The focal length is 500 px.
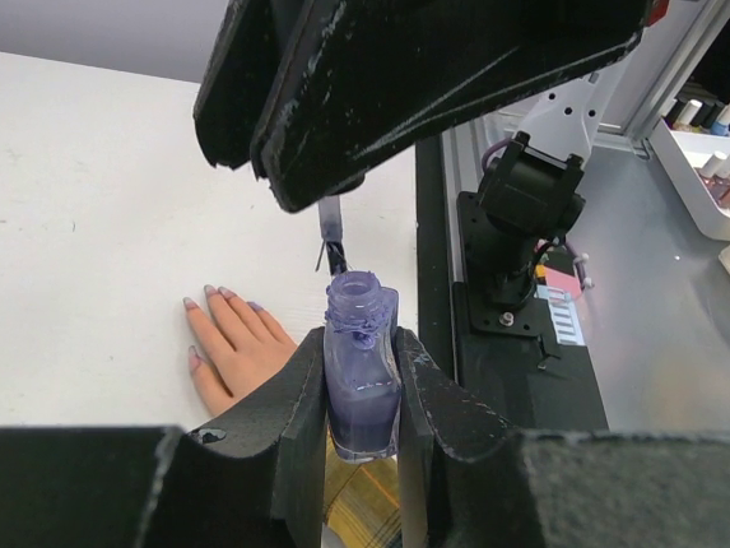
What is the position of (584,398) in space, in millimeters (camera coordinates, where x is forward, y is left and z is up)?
(442, -197, -111)

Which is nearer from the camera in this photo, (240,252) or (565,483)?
(565,483)

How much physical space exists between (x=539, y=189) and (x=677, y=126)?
0.447 meters

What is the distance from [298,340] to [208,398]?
94 millimetres

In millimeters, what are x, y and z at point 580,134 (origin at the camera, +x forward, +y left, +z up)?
(401, -173, 112)

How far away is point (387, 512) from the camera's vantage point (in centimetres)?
31.3

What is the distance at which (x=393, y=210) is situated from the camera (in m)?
0.568

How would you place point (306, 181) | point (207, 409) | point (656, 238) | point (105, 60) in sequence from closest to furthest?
point (306, 181), point (207, 409), point (656, 238), point (105, 60)

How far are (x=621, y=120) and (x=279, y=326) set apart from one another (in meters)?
0.606

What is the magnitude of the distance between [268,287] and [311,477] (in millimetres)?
380

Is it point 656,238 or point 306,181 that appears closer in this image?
point 306,181

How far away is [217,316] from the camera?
42.7cm

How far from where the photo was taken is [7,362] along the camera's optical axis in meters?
0.390

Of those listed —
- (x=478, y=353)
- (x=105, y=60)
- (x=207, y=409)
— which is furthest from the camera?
(x=105, y=60)

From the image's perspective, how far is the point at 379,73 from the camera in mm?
77

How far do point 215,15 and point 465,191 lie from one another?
0.402 m

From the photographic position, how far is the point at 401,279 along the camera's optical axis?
50.6cm

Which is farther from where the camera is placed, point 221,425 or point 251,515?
point 221,425

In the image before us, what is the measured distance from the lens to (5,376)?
383 millimetres

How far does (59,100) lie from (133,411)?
1.417ft

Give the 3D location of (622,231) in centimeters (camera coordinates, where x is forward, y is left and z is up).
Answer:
(60.2, -31.2, 5.2)

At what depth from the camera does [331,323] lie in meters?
0.121

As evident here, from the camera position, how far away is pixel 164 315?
43.8 centimetres
